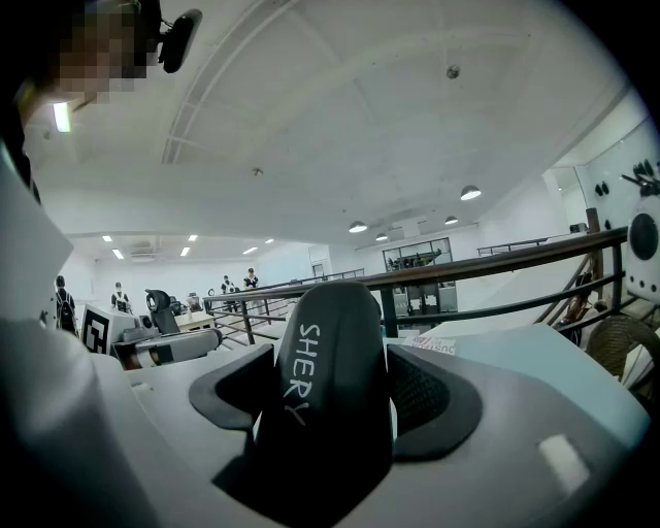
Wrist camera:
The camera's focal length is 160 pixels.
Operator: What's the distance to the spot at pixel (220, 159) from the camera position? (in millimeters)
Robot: 2262 millimeters
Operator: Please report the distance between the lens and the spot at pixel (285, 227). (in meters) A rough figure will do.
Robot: 4.02 meters
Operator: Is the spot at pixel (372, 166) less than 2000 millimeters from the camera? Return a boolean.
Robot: false
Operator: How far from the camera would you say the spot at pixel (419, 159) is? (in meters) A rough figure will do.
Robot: 3.12 meters
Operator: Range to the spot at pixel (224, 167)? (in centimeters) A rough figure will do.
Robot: 250 centimeters
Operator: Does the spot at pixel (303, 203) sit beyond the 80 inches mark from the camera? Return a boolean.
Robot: true
